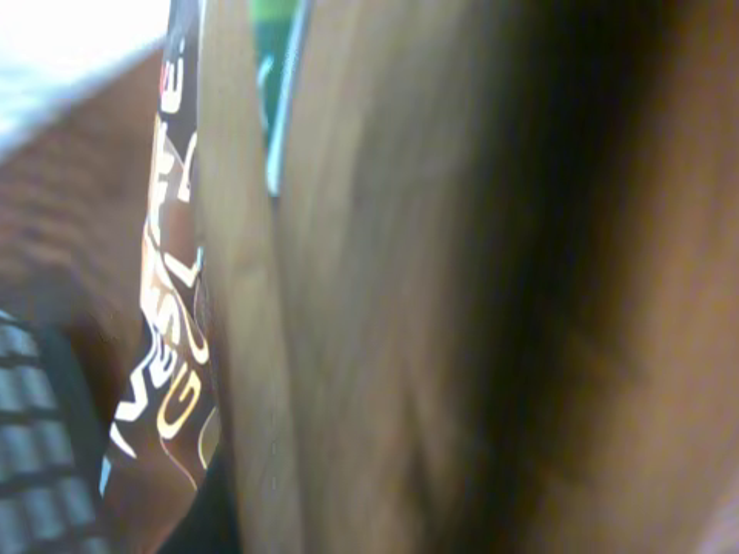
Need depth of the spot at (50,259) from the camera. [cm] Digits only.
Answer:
37.6
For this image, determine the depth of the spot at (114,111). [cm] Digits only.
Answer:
37.7
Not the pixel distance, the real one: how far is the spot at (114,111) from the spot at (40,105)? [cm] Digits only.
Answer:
6.0
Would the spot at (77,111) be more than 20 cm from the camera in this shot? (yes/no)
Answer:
yes
